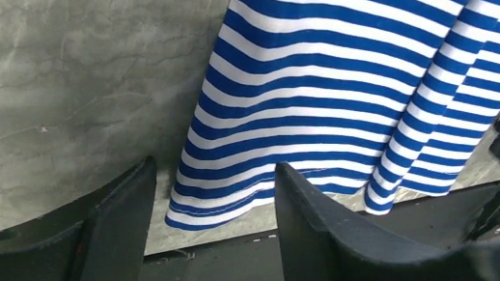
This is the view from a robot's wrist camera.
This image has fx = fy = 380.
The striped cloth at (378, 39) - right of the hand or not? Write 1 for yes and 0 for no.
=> 1
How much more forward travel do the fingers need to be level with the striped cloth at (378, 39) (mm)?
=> Around 37 mm.
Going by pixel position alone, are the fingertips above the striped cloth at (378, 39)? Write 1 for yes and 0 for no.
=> 0.
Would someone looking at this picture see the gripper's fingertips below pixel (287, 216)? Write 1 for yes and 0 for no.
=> 0.
